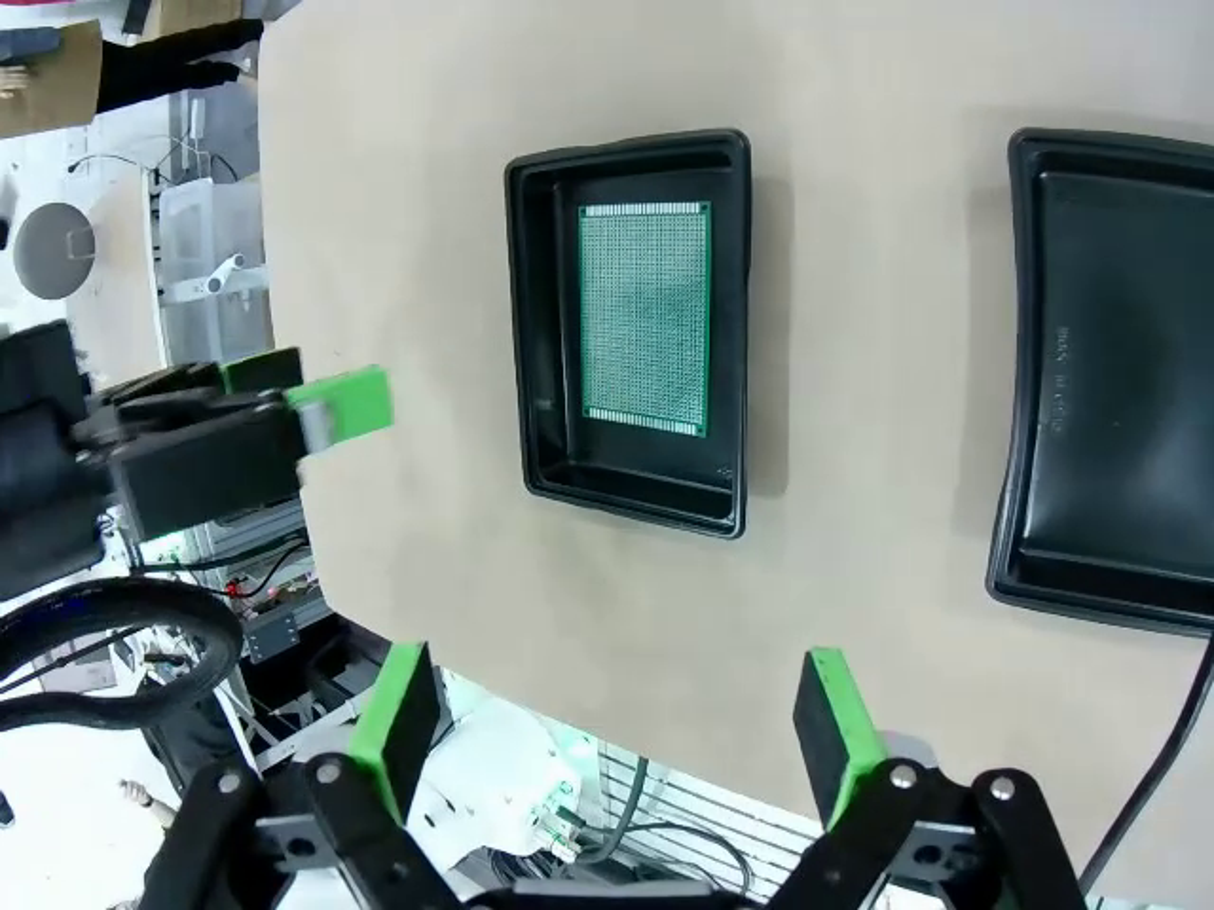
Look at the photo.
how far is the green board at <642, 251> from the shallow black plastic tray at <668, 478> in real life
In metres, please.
0.123

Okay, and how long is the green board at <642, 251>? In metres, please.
0.120

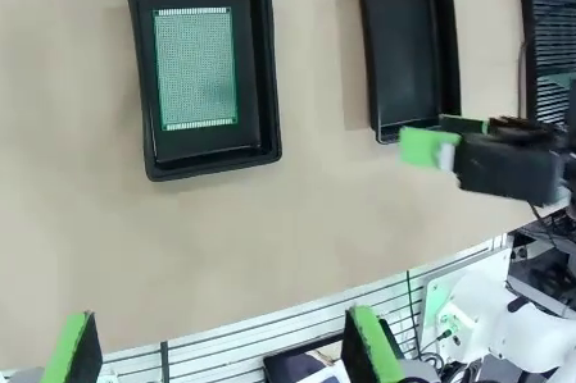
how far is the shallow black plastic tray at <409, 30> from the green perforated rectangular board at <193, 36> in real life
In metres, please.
0.271

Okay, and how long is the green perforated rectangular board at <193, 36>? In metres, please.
0.120

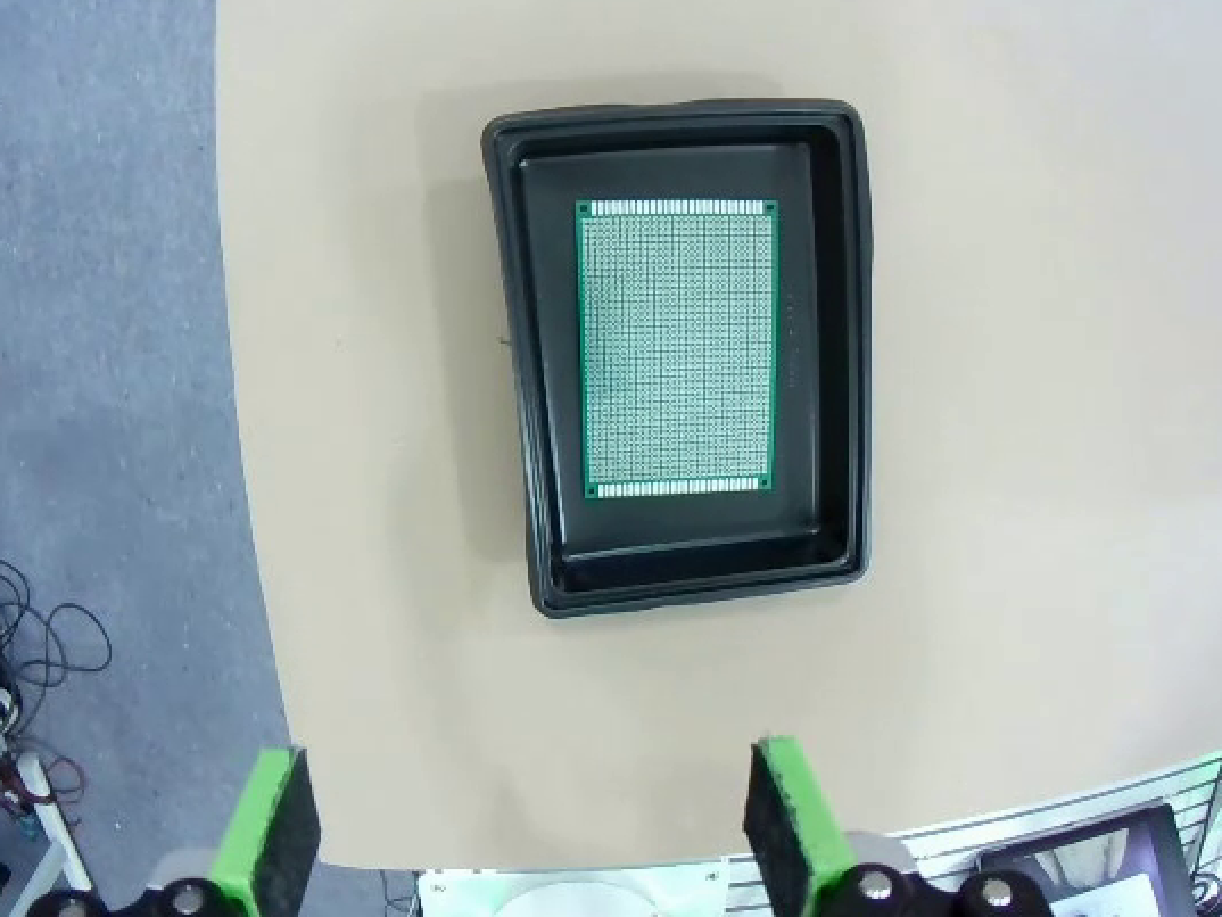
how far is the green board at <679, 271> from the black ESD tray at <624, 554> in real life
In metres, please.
0.118

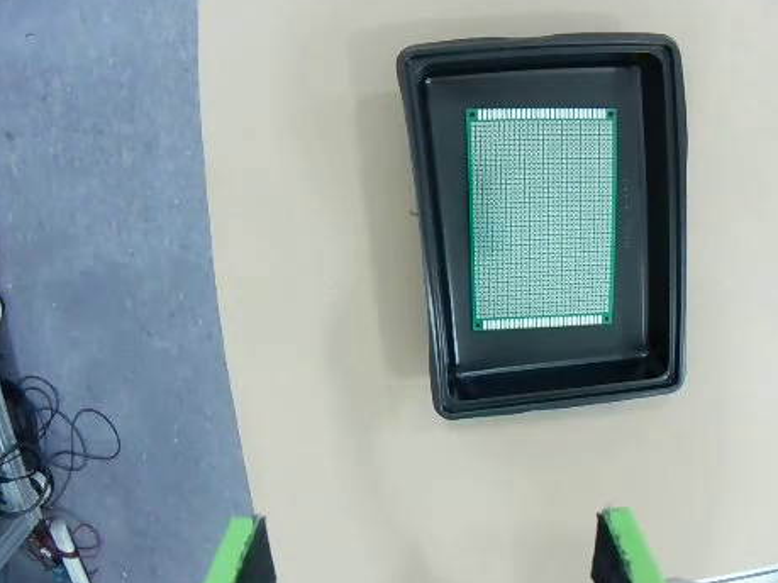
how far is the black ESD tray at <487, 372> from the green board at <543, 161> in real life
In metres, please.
0.120

